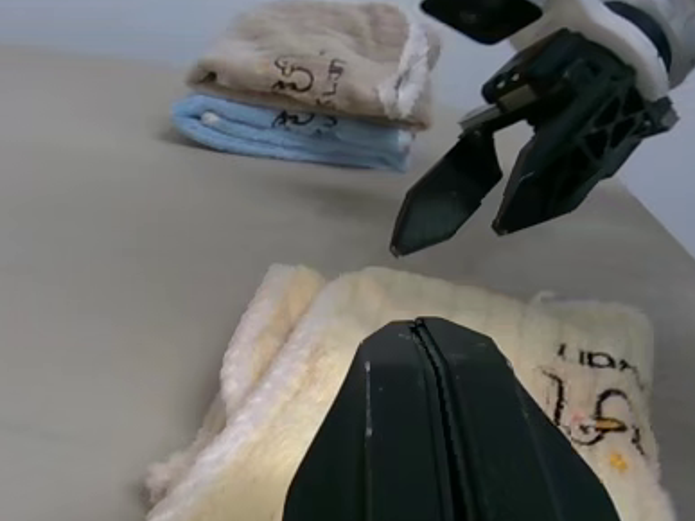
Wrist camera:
Checking the point at column 237, row 87 against the towel at column 254, row 464, the farther from the camera turns out to be the point at column 237, row 87.
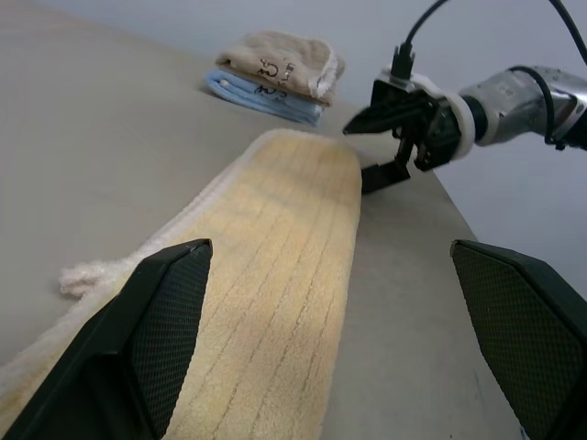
Checking the towel at column 274, row 238 against the point at column 443, row 127, the farther from the camera turns out to be the point at column 443, row 127.
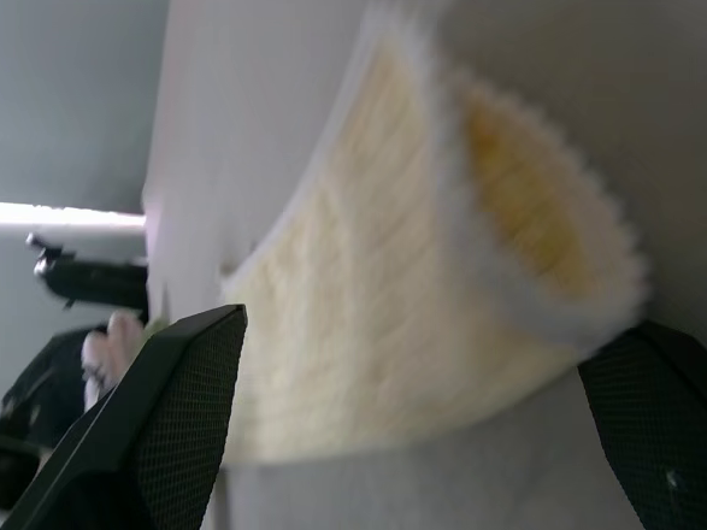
Checking the point at column 322, row 235 against the point at column 638, row 424, the farther from the camera turns out to be the point at column 322, row 235.
